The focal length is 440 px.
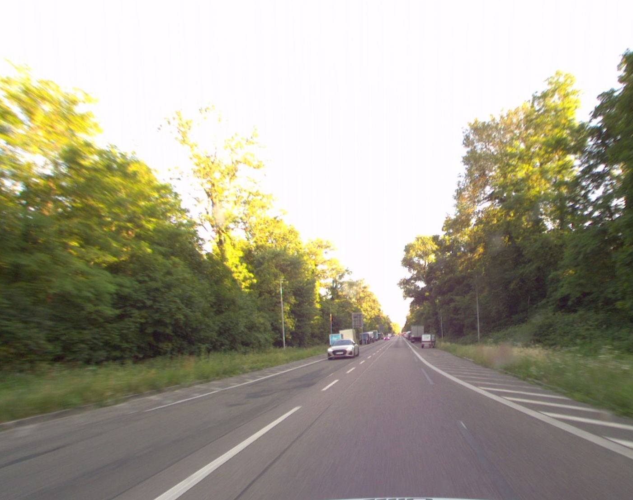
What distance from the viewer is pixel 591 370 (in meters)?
9.35

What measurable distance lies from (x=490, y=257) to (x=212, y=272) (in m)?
26.7

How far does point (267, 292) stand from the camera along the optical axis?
56843mm

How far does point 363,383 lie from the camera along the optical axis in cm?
1344

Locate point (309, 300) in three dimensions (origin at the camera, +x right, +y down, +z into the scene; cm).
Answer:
(-79, 714, 6261)

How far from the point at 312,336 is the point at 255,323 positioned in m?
29.6

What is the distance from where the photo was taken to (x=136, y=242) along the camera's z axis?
28724 millimetres

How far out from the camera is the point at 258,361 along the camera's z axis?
29.0 m

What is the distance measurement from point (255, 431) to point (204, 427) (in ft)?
4.32

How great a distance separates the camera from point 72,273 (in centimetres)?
1928

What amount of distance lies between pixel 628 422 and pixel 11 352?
66.7 feet

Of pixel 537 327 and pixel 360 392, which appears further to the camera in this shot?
pixel 537 327

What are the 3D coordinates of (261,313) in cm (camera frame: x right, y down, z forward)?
(-492, 603, 4205)

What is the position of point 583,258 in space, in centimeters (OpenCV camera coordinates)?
(1533, 32, 2344)

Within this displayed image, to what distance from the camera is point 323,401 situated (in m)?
9.84

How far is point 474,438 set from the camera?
5667 mm

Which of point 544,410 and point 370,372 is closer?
point 544,410

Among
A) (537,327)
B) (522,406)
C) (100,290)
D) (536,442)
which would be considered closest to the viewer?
(536,442)

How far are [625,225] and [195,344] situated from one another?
26208 mm

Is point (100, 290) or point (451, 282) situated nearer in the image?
point (100, 290)

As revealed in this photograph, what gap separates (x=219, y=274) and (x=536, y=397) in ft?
97.4

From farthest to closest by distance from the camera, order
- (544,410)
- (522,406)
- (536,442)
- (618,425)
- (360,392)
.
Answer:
(360,392) > (522,406) > (544,410) > (618,425) > (536,442)

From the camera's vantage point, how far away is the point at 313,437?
637 cm
